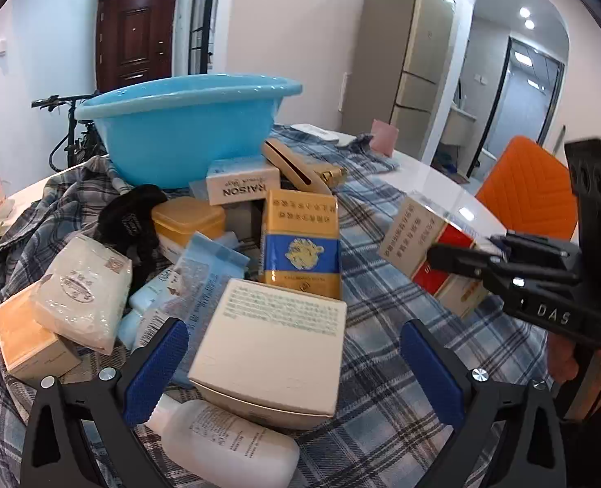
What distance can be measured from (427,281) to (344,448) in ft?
0.414

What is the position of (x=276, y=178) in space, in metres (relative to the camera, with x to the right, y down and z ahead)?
(-0.018, -0.049, 0.186)

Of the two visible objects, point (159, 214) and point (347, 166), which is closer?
point (159, 214)

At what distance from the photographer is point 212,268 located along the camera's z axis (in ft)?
0.460

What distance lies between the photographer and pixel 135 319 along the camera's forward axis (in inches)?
5.05

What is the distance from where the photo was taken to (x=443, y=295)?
16.0 centimetres

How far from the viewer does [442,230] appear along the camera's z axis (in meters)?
0.148

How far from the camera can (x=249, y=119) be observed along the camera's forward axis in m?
0.235

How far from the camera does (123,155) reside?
20.9cm

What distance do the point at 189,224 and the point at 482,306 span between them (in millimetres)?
272

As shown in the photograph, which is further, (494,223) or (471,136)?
(471,136)

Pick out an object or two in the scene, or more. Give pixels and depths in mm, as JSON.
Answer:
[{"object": "cream box", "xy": [273, 342], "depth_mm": 96}]

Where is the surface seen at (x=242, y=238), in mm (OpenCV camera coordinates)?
(-50, -5, 217)

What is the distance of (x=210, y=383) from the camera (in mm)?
79

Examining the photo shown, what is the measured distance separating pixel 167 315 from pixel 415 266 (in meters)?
0.164

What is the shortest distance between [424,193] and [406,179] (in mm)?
43

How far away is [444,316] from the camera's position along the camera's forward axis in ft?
0.616

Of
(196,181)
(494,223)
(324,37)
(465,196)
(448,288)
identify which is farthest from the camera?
(324,37)
